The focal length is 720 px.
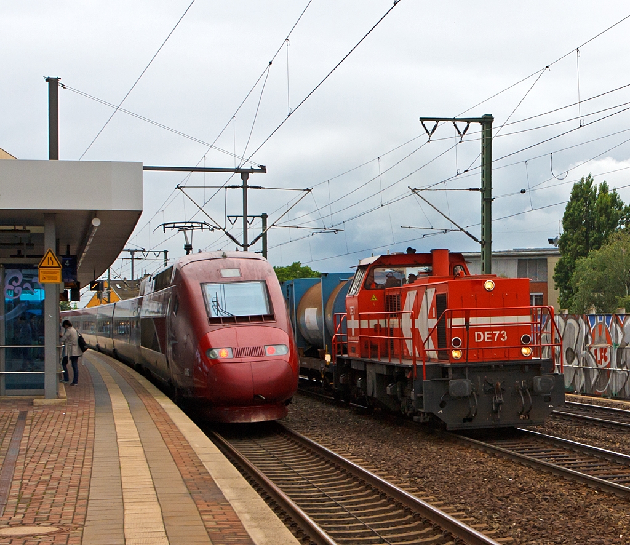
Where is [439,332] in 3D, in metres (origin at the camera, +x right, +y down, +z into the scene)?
(1.95, 0.94, 11.33)

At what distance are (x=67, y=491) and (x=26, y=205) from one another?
702 centimetres

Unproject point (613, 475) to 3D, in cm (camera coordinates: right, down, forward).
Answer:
(347, 235, 841)

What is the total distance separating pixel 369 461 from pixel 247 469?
5.28ft

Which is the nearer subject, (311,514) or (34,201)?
(311,514)

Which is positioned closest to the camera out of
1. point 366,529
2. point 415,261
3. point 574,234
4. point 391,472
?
point 366,529

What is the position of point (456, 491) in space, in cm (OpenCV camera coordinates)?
(151, 233, 772)

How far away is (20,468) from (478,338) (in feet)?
22.0

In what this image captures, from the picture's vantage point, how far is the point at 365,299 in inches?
535

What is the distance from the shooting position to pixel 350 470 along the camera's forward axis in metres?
8.86

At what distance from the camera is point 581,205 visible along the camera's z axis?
57.8 m

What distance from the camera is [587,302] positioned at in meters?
52.6

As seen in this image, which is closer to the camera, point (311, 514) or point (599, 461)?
point (311, 514)

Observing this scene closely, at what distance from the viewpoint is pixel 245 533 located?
535 centimetres

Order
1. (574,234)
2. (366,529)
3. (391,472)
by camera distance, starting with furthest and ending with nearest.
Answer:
(574,234) > (391,472) > (366,529)

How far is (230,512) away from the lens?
5.91 metres

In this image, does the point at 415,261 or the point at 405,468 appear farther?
the point at 415,261

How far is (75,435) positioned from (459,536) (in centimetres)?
582

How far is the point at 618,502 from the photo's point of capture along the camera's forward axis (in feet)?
23.5

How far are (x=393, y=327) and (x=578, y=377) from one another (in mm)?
8076

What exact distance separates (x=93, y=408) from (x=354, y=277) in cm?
551

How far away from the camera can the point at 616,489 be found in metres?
7.47

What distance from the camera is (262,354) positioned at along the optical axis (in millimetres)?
11617
